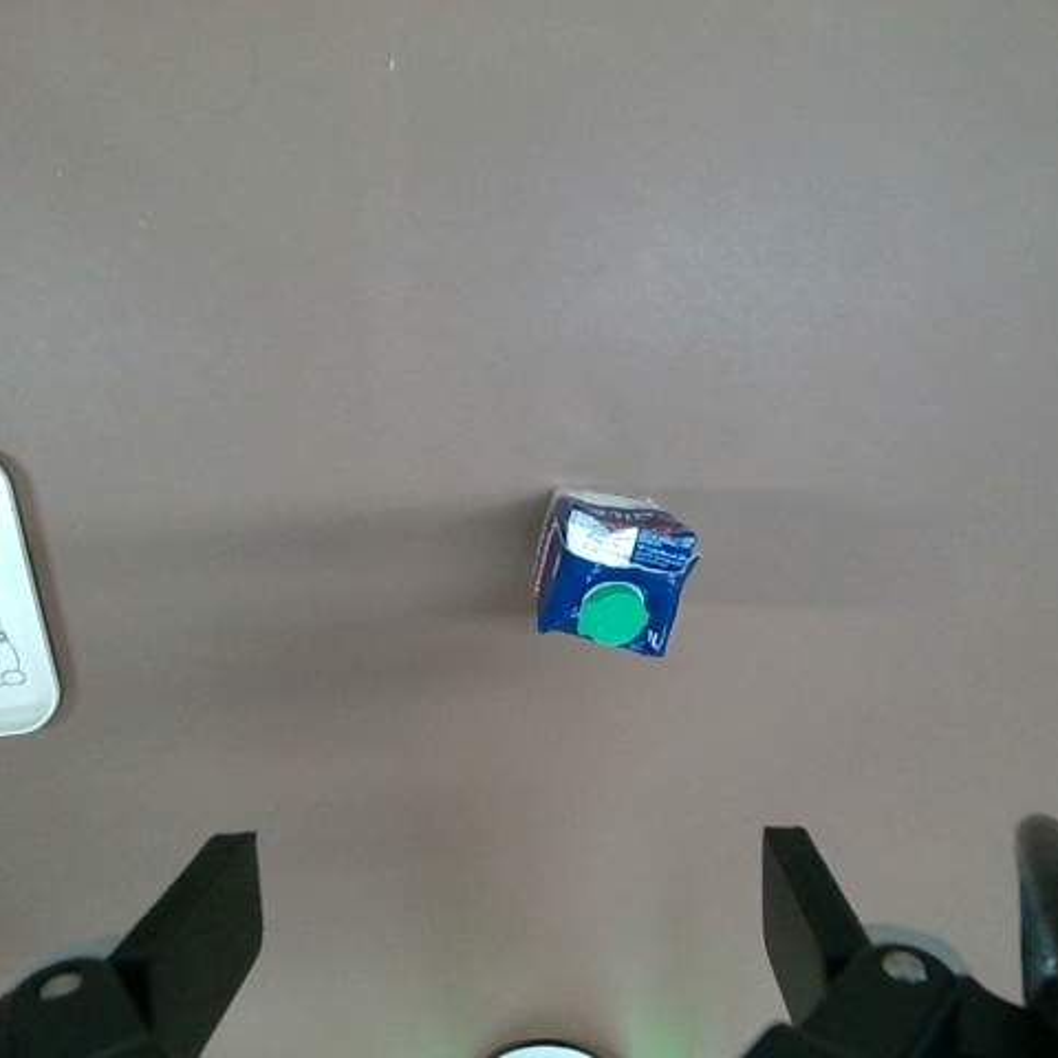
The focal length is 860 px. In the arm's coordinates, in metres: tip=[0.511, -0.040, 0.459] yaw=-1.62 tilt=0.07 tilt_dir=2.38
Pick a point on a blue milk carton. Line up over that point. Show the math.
Blue milk carton: pixel (618, 556)
Where the gripper would land: (563, 567)
Offset right in the image: about 0.027 m
Offset up in the image: about 0.006 m
Image right, in the arm's axes = (cos(yaw), sin(yaw)) = (cos(-1.62), sin(-1.62)) = (-0.049, -0.999)
Image up, in the arm's axes = (-sin(yaw), cos(yaw)) = (0.999, -0.049)
Move = offset right * image right + offset up * image up = 0.027 * (-0.049, -0.999) + 0.006 * (0.999, -0.049) = (0.005, -0.027) m
New position = tip + move = (0.511, -0.040) + (0.005, -0.027) = (0.516, -0.067) m
Distance to move = sqrt(0.005^2 + (-0.027)^2) = 0.027 m
Lined up before the move (within 0.02 m)? 0.027 >= 0.02, so no
